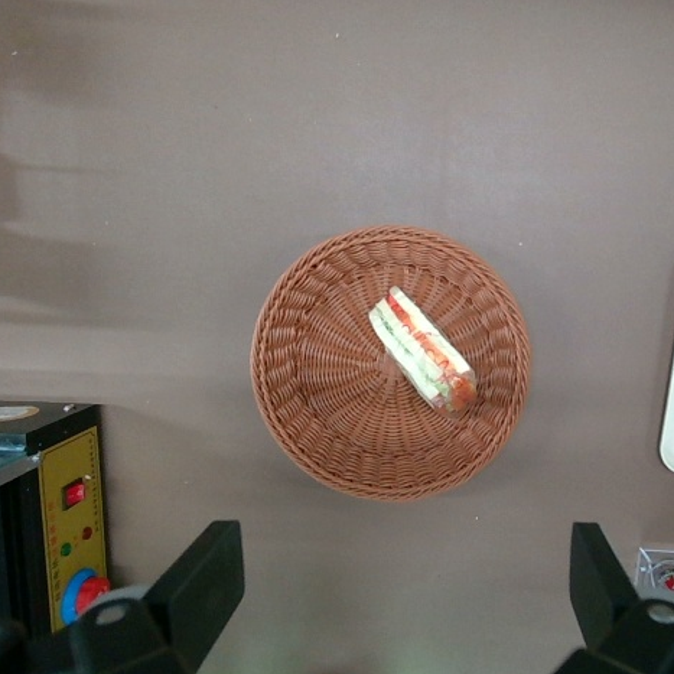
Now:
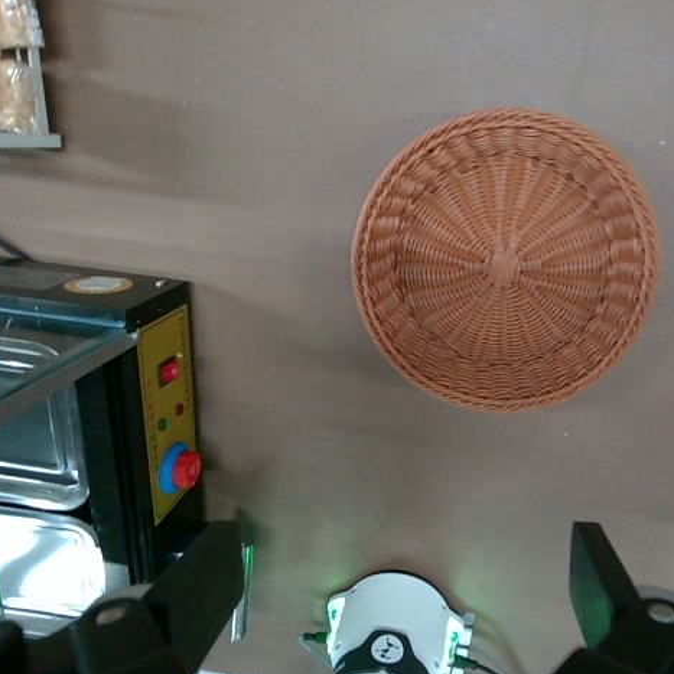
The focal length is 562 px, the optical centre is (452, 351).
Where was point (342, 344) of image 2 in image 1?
[253, 451]
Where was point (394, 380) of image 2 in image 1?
[306, 481]
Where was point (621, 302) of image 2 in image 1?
[504, 384]
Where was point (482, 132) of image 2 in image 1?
[358, 246]
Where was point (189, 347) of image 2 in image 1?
[99, 468]
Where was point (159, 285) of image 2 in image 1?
[67, 409]
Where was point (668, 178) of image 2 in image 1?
[530, 273]
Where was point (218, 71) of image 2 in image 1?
[125, 214]
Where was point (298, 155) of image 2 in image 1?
[200, 280]
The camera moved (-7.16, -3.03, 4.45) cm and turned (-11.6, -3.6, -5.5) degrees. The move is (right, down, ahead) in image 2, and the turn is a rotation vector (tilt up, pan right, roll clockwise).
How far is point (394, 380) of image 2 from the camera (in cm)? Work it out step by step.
Same point in image 1: (306, 481)
Lens distortion: small
With the camera's turn undone = (306, 481) rotated by (11.6, 3.6, 5.5) degrees = (340, 352)
Disparity in x = 340 - 394 = -54 px
Pixels from centre = 340 - 452 = -112 px
Depth = (focal length * move right - pixels from centre * move ahead) / disparity = (562 * (-7.16) - (-112) * 4.45) / (-54) = (-4023.92 - (-498.4)) / (-54) = -3525.52 / (-54) = 65.3 cm
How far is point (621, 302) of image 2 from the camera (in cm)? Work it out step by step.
Same point in image 1: (504, 384)
Lens distortion: small
With the camera's turn undone = (504, 384) rotated by (11.6, 3.6, 5.5) degrees = (543, 276)
Disparity in x = 543 - 621 = -78 px
Pixels from centre = 543 - 452 = 91 px
Depth = (focal length * move right - pixels from centre * move ahead) / disparity = (562 * (-7.16) - 91 * 4.45) / (-78) = (-4023.92 - 404.95) / (-78) = -4428.87 / (-78) = 56.8 cm
